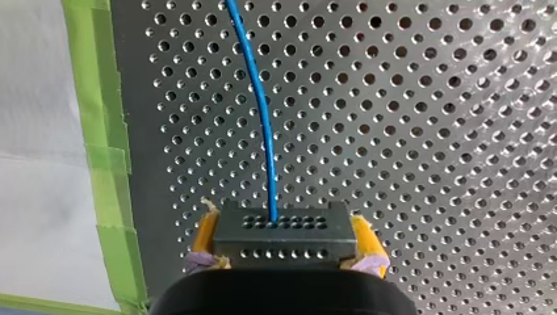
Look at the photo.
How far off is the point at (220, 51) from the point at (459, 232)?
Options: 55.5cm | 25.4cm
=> 25.4cm
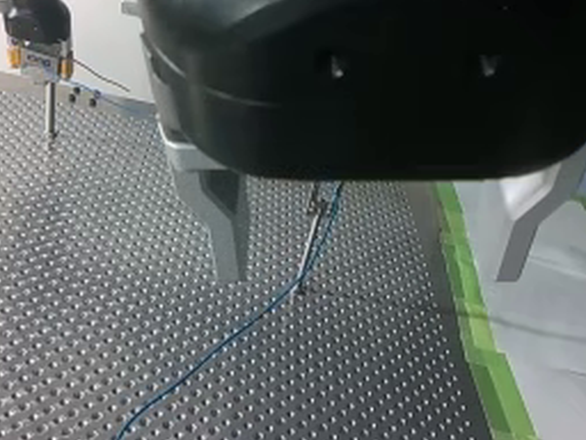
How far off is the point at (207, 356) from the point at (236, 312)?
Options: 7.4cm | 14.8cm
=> 7.4cm
